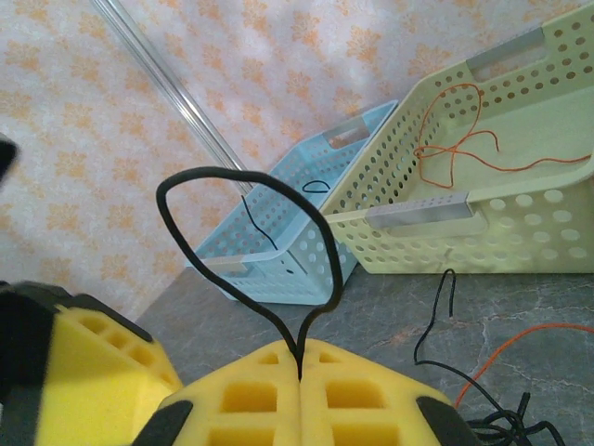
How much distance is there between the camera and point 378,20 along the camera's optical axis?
470mm

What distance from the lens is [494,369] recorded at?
0.215 meters

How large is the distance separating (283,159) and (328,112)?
0.377 feet

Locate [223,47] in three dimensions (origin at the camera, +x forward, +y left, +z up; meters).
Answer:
(0.644, 0.138, 0.307)

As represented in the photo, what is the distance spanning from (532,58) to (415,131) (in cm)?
14.3

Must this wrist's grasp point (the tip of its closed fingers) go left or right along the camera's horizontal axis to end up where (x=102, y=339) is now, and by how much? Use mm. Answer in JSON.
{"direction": "left", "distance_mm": 76}

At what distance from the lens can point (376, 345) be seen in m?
0.284

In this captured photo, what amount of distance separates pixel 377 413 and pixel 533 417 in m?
0.179

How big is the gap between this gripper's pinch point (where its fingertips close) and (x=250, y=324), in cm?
34.1

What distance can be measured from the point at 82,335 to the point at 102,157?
2.114ft

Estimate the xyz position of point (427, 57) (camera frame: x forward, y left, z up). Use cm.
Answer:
(46.7, -16.4, 21.1)

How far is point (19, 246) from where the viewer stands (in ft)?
1.922

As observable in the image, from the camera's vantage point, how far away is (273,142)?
0.742 meters

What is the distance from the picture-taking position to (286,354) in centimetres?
8.2

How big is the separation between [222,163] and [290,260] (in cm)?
56.3

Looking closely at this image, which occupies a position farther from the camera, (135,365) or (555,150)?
(555,150)

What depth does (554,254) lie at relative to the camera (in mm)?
226

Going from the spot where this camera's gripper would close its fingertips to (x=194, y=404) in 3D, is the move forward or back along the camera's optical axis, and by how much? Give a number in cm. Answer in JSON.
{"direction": "back", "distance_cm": 3.1}

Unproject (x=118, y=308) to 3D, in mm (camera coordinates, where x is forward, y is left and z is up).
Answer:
(670, 339, -163)

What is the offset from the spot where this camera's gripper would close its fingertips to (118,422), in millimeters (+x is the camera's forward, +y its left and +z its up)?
(31, 63, -35)

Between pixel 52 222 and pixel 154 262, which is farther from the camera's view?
pixel 154 262

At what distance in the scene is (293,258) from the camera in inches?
12.53

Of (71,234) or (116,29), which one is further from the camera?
(116,29)

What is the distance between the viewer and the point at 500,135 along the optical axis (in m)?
0.410

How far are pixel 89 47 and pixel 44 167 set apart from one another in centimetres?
25.1

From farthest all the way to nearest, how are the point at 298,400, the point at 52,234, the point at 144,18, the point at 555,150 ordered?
the point at 144,18 → the point at 52,234 → the point at 555,150 → the point at 298,400

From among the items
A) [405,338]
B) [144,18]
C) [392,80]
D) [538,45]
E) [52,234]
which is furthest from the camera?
[144,18]
